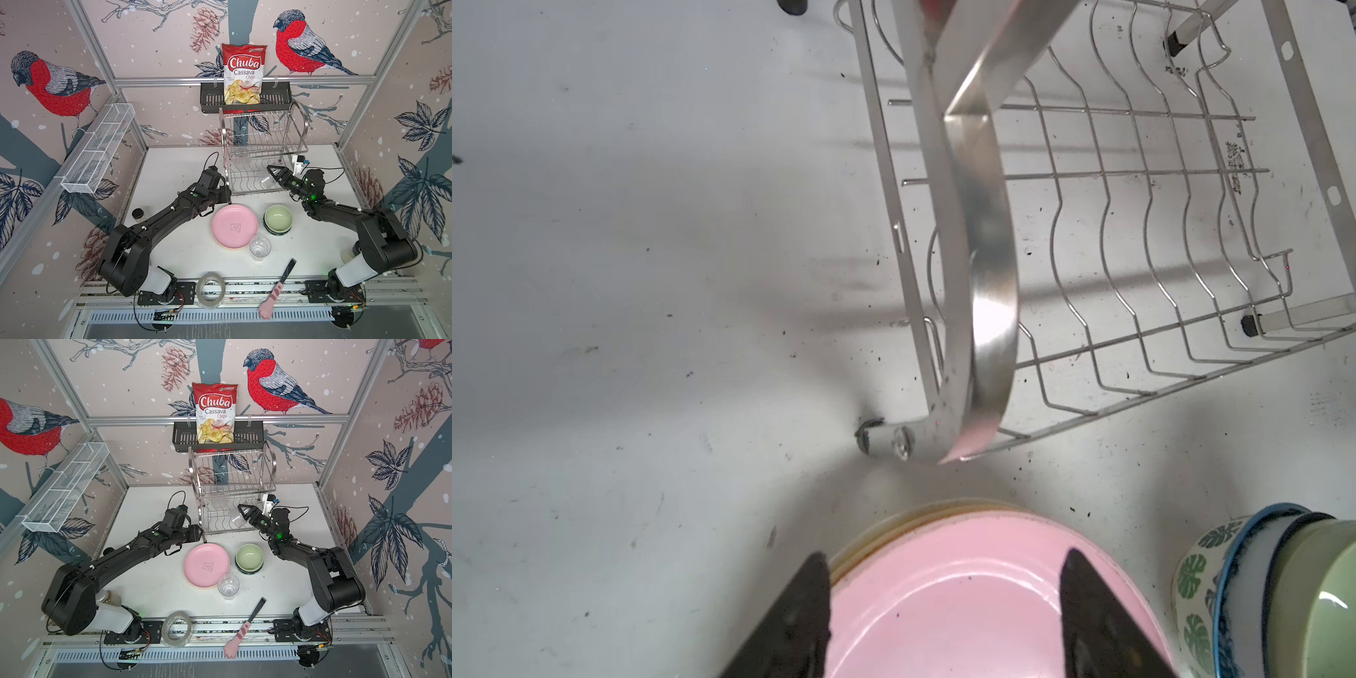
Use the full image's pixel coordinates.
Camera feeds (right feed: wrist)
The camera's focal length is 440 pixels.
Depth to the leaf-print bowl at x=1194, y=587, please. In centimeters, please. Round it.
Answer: 23
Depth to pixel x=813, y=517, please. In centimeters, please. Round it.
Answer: 21
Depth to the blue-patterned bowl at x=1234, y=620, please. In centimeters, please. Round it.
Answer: 20
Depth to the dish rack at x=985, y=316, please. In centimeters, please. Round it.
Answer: 9
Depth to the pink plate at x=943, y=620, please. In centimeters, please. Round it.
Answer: 20
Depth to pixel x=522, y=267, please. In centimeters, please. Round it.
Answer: 19
